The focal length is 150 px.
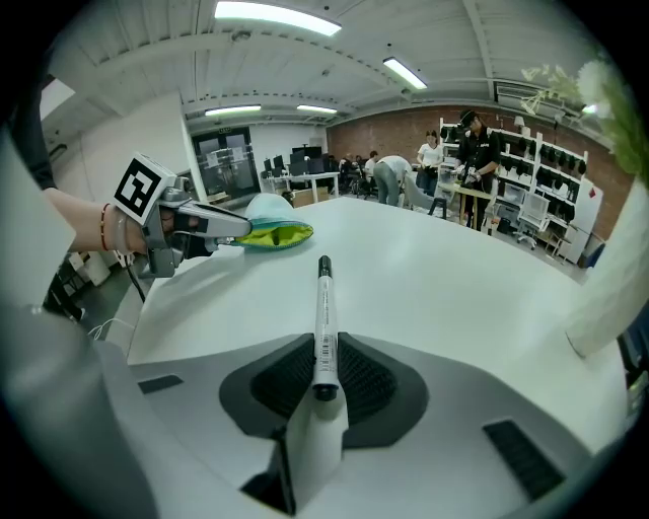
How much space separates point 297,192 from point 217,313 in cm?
261.9

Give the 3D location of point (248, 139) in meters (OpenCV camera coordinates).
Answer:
(-2.440, -3.769, 3.812)

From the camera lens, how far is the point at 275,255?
0.785 feet

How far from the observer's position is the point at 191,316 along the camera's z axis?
13.9 cm

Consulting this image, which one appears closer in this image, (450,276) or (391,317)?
(391,317)

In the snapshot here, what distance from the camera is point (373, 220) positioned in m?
0.339

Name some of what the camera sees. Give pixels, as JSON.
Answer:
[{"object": "black-capped pen", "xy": [322, 309]}]

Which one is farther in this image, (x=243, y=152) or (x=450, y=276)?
(x=243, y=152)

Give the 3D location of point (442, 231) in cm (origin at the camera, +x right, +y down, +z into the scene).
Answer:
(23.5, -5.5, 26.5)

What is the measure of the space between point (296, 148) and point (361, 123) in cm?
234.9

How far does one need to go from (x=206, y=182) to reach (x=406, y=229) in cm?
559.8

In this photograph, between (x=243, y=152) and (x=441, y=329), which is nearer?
(x=441, y=329)

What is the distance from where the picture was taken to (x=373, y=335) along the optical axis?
11.7cm

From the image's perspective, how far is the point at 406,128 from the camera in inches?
121.67

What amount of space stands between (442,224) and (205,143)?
5876 millimetres

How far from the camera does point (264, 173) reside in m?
4.353

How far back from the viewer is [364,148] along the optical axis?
4258mm

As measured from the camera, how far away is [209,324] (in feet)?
0.430
